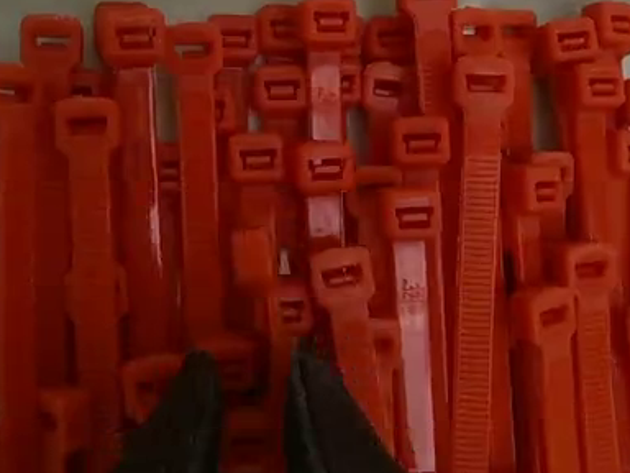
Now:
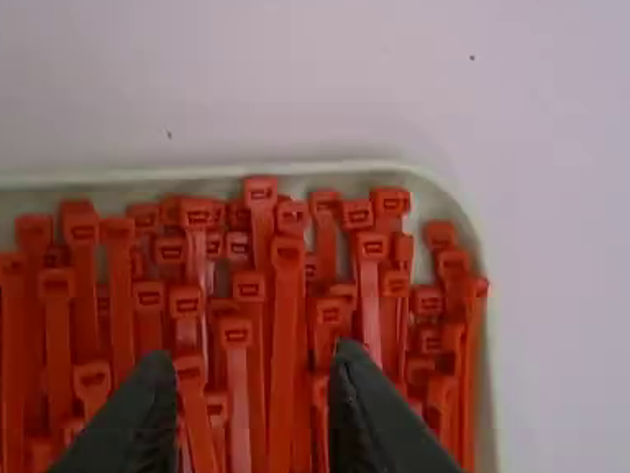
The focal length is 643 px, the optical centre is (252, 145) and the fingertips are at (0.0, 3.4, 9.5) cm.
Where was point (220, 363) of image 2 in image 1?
[385, 268]
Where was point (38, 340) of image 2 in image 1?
[60, 222]
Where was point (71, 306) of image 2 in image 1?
[113, 160]
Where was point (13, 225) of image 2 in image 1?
[18, 32]
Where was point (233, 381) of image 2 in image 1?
[405, 300]
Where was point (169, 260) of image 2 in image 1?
[279, 102]
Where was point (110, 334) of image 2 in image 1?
[181, 222]
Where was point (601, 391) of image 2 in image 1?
out of view
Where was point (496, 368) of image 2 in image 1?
out of view
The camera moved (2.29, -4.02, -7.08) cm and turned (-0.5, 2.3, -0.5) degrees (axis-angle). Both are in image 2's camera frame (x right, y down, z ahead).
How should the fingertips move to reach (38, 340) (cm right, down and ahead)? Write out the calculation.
Match in image 1: (60, 222)
Lens distortion: small
With the camera's turn undone = (60, 222) rotated by (0.5, -2.3, 0.5) degrees = (31, 215)
Parallax in y = 215 - 340 = -125 px
Pixels from centre = 215 - 145 = 70 px
Depth = (focal length · move down - pixels from centre · move ahead) / parallax = (643 · (-4.02) - 70 · (-7.08)) / (-125) = (-2584.86 - (-495.6)) / (-125) = -2089.26 / (-125) = 16.7 cm
Right of the camera = (x - centre x) · depth / focal length = (38 - 252) · 16.7 / 643 = -5.6 cm
Down from the camera = (y - centre y) · depth / focal length = (340 - 145) · 16.7 / 643 = 5.1 cm
Offset = (right, down, depth) - fingertips = (-5.6, 5.1, 16.7) - (0.0, 3.4, 9.5) = (-5.6, 1.7, 7.2) cm
If I closed now, would that point be between the fingertips? no
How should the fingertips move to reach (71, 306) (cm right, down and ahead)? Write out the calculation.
Match in image 1: (113, 160)
Lens distortion: small
With the camera's turn undone = (113, 160) rotated by (0.5, -2.3, 0.5) degrees = (86, 153)
Parallax in y = 153 - 306 = -153 px
Pixels from centre = 153 - 145 = 8 px
Depth = (focal length · move down - pixels from centre · move ahead) / parallax = (643 · (-4.02) - 8 · (-7.08)) / (-153) = (-2584.86 - (-56.64)) / (-153) = -2528.22 / (-153) = 16.5 cm
Right of the camera = (x - centre x) · depth / focal length = (71 - 252) · 16.5 / 643 = -4.6 cm
Down from the camera = (y - centre y) · depth / focal length = (306 - 145) · 16.5 / 643 = 4.1 cm
Offset = (right, down, depth) - fingertips = (-4.6, 4.1, 16.5) - (0.0, 3.4, 9.5) = (-4.6, 0.7, 7.0) cm
If I closed now, would that point be between the fingertips? no
